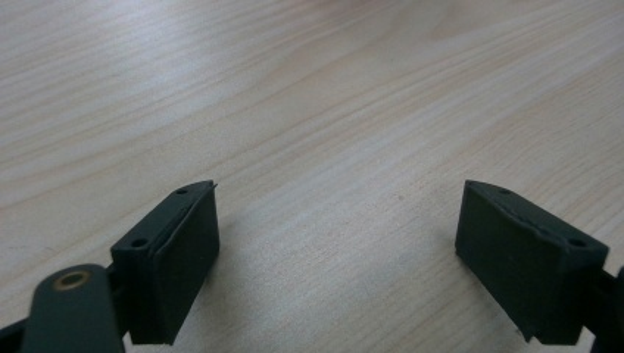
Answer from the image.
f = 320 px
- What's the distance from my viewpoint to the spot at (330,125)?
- 0.130 m.
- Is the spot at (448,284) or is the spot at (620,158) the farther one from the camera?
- The spot at (620,158).
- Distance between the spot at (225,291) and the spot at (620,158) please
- 0.153 m.
